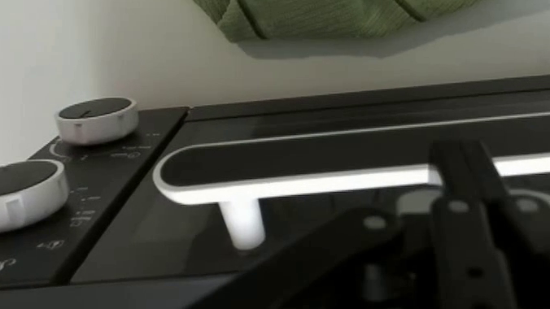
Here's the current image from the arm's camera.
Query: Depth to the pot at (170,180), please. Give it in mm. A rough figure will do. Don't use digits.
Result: Pot not found
